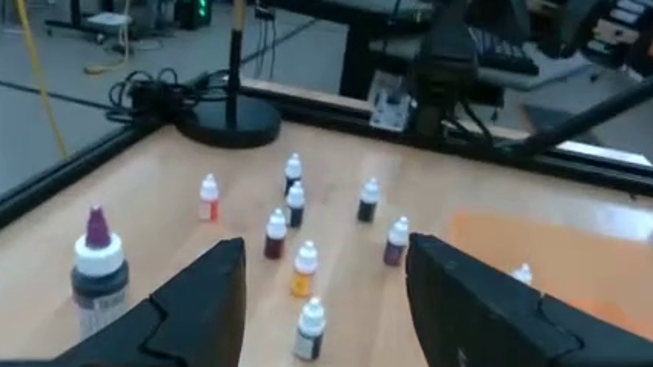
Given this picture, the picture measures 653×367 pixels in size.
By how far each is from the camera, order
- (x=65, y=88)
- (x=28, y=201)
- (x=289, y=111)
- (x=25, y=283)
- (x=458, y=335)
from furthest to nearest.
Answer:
(x=65, y=88), (x=289, y=111), (x=28, y=201), (x=25, y=283), (x=458, y=335)

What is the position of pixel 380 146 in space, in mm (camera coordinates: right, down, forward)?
(77, -55, 748)

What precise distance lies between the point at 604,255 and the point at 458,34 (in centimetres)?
37.3

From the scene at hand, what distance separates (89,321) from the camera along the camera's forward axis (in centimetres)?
29.3

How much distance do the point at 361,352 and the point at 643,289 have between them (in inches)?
10.33

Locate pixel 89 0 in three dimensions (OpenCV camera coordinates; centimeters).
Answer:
(-221.7, -171.3, 438.0)

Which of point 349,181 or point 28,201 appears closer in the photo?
point 28,201

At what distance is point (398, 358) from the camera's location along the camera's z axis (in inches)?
14.97

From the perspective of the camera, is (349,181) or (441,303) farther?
(349,181)

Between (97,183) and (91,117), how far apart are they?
2.594 meters

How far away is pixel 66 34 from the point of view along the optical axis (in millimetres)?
4388

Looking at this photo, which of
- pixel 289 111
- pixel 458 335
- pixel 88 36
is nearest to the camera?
pixel 458 335

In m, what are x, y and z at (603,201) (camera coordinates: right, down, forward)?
(0.359, 0.023, 0.688)

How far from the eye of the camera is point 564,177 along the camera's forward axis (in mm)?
737

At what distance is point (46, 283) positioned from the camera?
0.385 metres

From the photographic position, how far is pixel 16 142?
241.6 cm

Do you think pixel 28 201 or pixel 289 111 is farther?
pixel 289 111

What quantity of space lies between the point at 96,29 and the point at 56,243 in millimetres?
4477

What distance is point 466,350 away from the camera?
0.082 metres

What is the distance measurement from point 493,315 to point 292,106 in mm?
760

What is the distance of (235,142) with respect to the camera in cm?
66.4

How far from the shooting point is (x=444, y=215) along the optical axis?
1.936 ft

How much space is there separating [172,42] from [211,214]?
14.215ft
